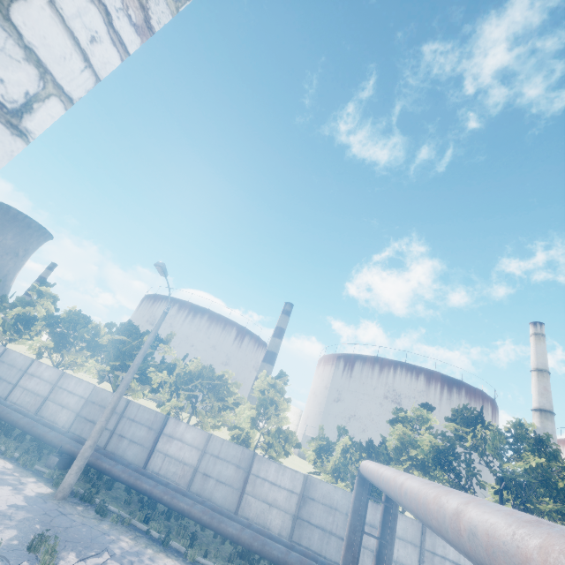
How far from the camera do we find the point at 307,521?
45.7 ft

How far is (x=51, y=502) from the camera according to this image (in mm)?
10992

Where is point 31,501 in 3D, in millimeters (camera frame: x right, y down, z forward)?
(-9370, 8184, 10539)

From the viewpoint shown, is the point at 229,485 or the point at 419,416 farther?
the point at 419,416

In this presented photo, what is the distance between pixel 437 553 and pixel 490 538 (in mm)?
15595

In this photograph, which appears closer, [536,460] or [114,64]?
[114,64]

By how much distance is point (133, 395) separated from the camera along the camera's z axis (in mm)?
21172

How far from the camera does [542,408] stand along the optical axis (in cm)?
6494

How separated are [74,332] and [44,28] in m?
30.8

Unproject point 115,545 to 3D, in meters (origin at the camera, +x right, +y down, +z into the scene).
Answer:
(-5.87, 9.21, 9.91)

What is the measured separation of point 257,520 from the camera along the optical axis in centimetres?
1413

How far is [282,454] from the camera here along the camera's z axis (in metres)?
17.2

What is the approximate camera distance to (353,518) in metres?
9.98

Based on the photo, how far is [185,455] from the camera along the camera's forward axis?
52.5 ft

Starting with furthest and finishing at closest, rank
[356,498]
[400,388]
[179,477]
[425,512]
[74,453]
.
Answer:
[400,388] > [179,477] > [74,453] > [356,498] > [425,512]

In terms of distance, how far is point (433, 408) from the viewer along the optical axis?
22.0m

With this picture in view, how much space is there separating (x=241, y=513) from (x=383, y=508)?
8.00m

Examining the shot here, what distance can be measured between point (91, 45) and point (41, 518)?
14651mm

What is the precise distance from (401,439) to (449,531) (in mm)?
21495

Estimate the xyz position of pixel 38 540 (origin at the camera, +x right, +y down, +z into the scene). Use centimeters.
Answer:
(-711, 752, 823)

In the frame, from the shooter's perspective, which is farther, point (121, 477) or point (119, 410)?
point (119, 410)

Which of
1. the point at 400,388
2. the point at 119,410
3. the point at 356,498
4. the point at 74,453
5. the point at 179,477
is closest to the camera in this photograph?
the point at 356,498

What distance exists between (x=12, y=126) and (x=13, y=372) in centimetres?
2692
